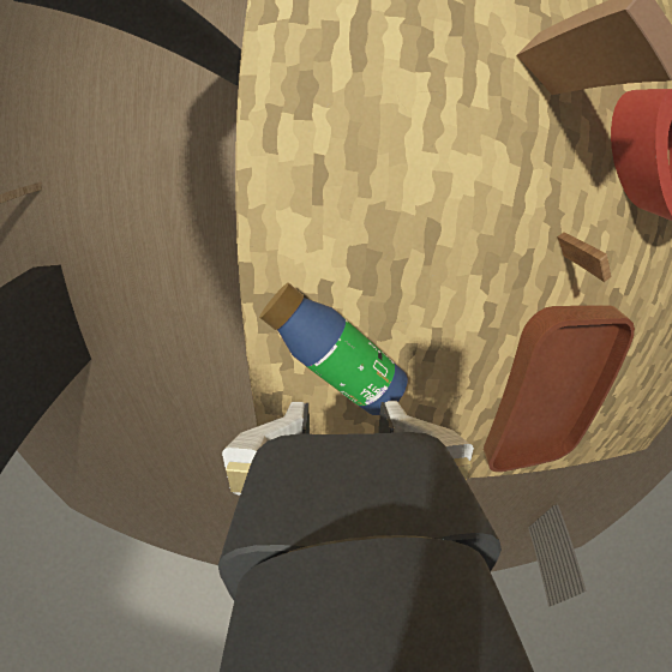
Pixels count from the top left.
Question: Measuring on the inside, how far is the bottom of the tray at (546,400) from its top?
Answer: 1.9 centimeters

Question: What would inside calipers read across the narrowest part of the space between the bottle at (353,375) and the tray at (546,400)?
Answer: 10.3 centimeters

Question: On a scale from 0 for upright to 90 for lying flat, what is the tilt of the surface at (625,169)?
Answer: 0 deg

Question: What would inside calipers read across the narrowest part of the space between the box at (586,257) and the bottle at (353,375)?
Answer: 15.7 centimeters

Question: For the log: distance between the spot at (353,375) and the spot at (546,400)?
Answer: 21.8 centimeters

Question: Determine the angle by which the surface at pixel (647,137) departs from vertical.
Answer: 0 deg

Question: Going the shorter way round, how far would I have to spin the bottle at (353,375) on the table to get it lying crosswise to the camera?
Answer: 44 deg

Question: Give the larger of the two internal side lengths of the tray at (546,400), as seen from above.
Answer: 19.3 centimeters

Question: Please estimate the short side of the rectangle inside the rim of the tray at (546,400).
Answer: 12.0 centimeters

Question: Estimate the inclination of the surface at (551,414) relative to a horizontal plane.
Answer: 0 deg

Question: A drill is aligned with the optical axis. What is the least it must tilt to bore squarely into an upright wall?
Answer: 58 deg

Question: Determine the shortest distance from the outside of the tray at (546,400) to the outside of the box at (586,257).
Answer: 4.4 centimeters

